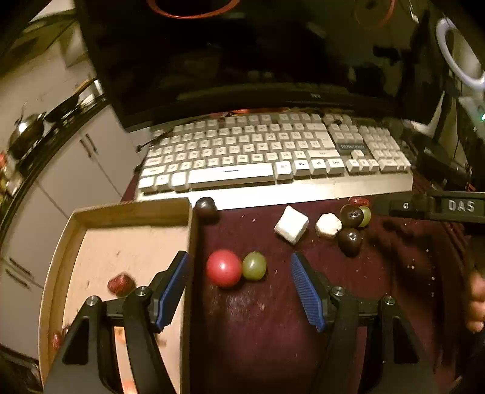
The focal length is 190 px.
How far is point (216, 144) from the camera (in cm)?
24.6
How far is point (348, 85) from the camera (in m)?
0.233
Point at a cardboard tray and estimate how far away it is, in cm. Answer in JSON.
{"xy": [135, 238], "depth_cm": 19.6}
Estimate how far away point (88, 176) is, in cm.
75.3
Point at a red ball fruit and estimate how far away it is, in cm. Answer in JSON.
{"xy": [224, 267], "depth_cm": 14.4}
